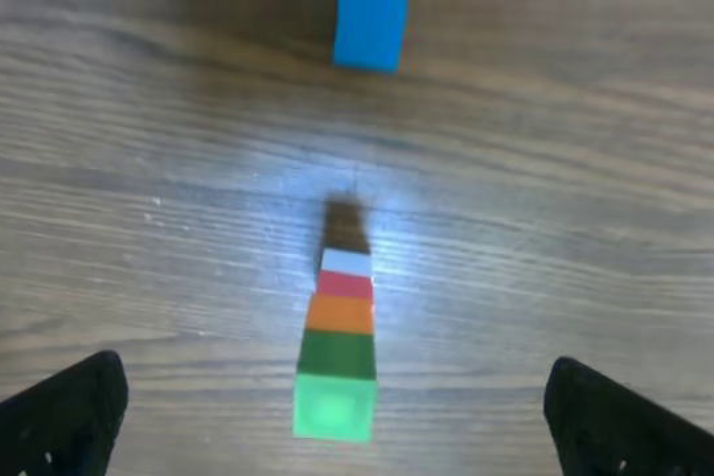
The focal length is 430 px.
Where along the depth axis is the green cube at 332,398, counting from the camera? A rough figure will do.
Roughly 14 centimetres
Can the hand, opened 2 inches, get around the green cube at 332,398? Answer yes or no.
Yes
